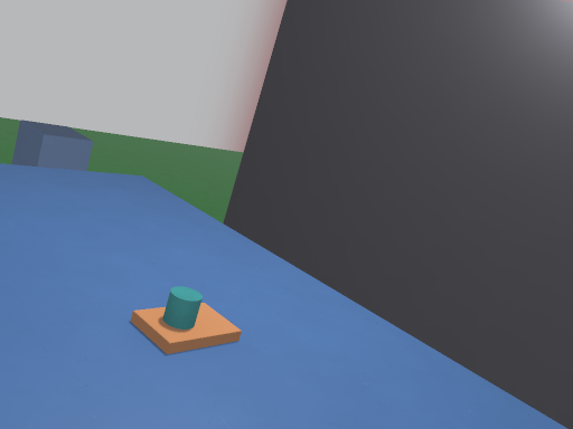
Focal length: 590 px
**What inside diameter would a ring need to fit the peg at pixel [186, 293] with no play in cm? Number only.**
2.8

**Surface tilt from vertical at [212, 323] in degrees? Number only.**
90

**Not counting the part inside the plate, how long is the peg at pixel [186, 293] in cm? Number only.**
2.7

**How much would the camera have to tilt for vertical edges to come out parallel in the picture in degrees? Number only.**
13

